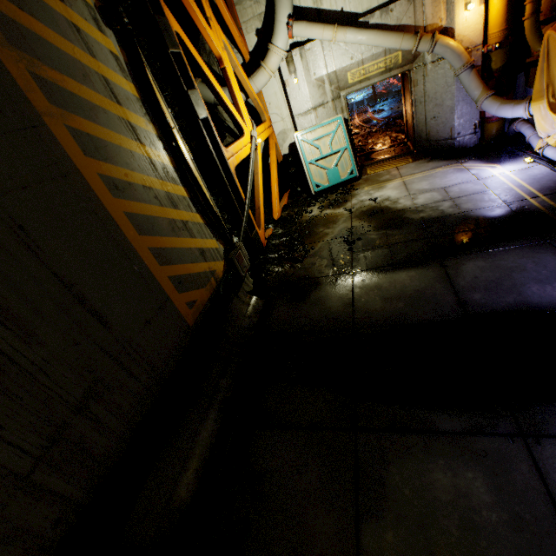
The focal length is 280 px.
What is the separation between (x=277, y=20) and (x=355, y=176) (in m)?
4.73

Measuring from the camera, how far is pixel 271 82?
8.85 metres

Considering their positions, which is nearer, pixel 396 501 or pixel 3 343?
pixel 3 343

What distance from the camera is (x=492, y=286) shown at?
13.2 ft

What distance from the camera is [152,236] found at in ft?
11.9

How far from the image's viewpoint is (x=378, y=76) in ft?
27.6

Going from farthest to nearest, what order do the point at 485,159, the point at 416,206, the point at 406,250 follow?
the point at 485,159 > the point at 416,206 > the point at 406,250

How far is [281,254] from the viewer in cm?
692

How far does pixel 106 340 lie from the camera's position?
9.29 feet

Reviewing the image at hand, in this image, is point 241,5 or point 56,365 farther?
point 241,5

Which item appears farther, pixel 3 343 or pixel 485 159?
pixel 485 159

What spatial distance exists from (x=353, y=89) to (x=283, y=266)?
653 cm

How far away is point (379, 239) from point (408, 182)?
302cm

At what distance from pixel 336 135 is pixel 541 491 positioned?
358 inches

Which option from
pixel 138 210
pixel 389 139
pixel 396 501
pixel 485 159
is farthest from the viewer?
pixel 389 139

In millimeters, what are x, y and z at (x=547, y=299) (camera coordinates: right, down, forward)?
(3451, 272, 3557)

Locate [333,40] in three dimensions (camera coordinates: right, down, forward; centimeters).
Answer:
(149, -641, 750)

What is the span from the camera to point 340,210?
7.91 metres

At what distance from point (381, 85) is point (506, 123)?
23.9 m

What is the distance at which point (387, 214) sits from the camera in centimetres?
681

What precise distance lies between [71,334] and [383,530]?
3.22 meters

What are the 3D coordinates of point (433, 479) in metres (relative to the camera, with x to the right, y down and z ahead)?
(1.41, 1.82, 2.52)

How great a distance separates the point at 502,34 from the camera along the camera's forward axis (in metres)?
6.76
